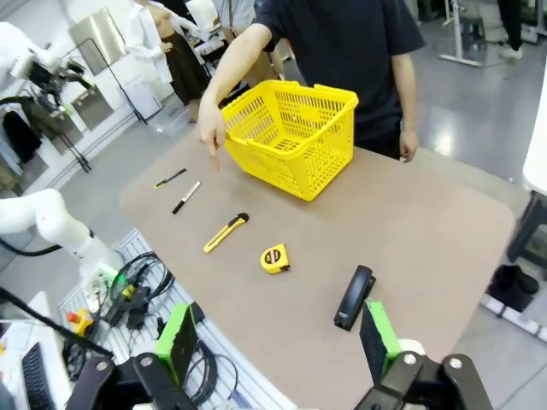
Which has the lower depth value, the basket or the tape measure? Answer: The tape measure.
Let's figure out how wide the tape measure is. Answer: 61 millimeters.
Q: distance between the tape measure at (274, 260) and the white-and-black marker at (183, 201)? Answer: 419 millimeters.
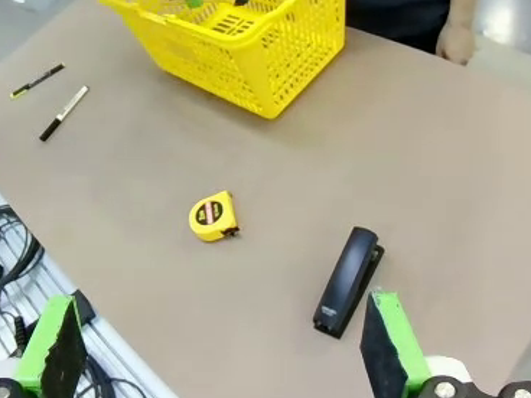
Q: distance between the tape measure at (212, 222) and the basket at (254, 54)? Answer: 218 millimeters.
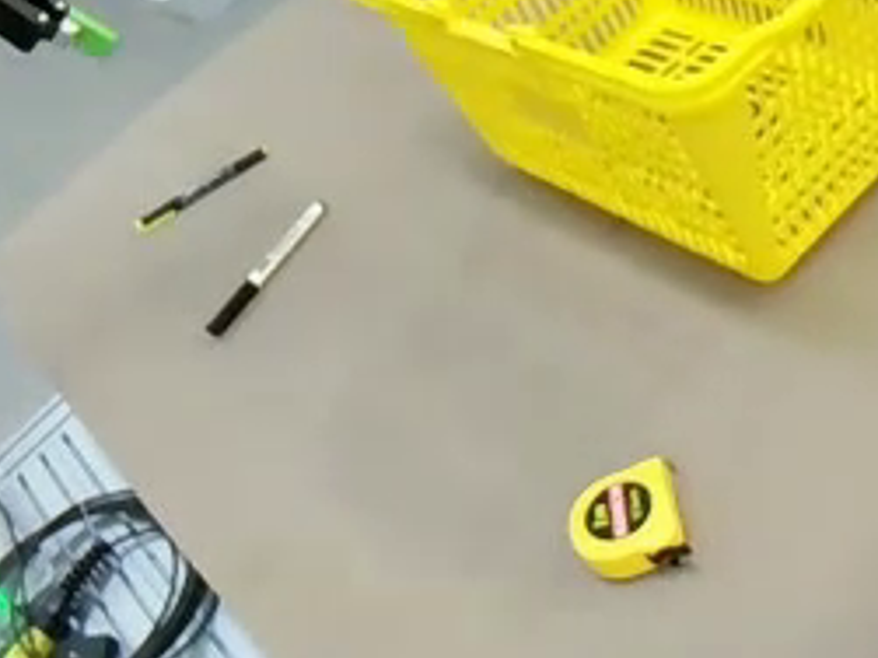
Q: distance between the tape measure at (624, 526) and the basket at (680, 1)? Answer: 474 millimeters.
